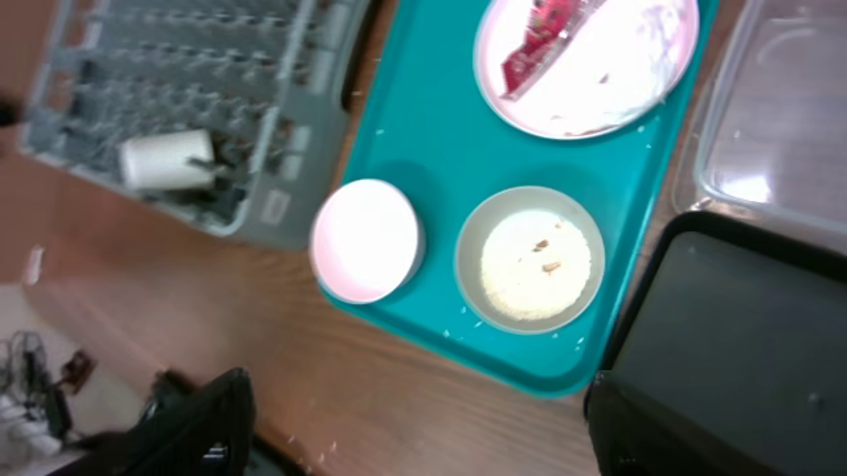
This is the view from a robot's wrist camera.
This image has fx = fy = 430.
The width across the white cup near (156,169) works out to 6 centimetres.
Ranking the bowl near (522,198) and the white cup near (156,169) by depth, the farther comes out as the white cup.
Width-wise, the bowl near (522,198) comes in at 12 centimetres.
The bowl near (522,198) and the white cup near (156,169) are 41 centimetres apart.
